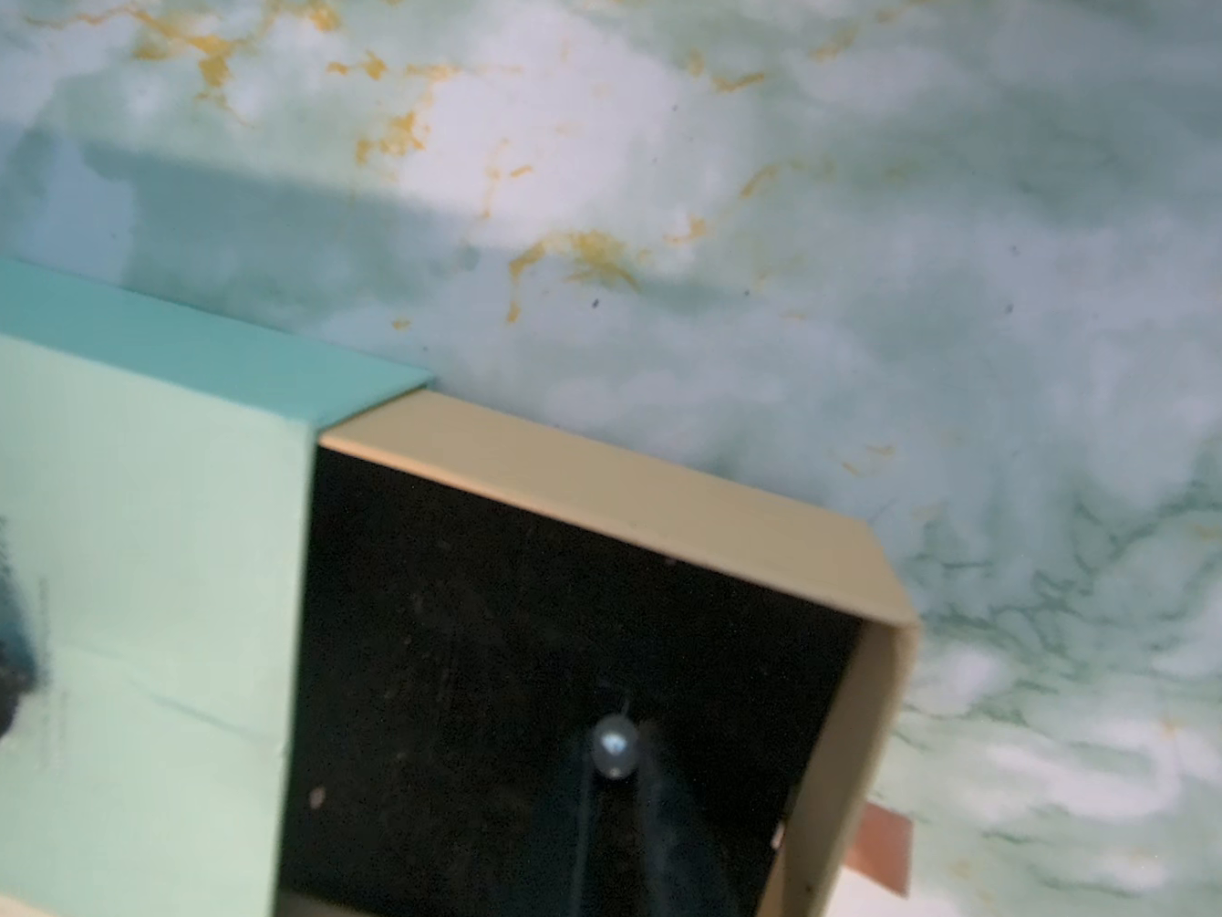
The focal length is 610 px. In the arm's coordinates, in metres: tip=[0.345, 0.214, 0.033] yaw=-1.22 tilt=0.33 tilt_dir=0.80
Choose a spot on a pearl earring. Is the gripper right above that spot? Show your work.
Pearl earring: at (614, 743)
Spot straight below the gripper: (597, 762)
Error right in the image ≈ 0.004 m
Error up in the image ≈ 0.008 m
Image right, in the arm's axes = (cos(yaw), sin(yaw)) = (cos(-1.22), sin(-1.22)) = (0.344, -0.939)
Image up, in the arm's axes = (-sin(yaw), cos(yaw)) = (0.939, 0.344)
Move = error right · image right + error up · image up = 0.004 · (0.344, -0.939) + 0.008 · (0.939, 0.344) = (0.009, -0.001) m
Goal = tip + move = (0.345, 0.214) + (0.009, -0.001) = (0.354, 0.213) m
Length of the move = √(0.009² + (-0.001)²) = 0.009 m
Lined up (within 0.02 m)? 0.009 < 0.02, so yes
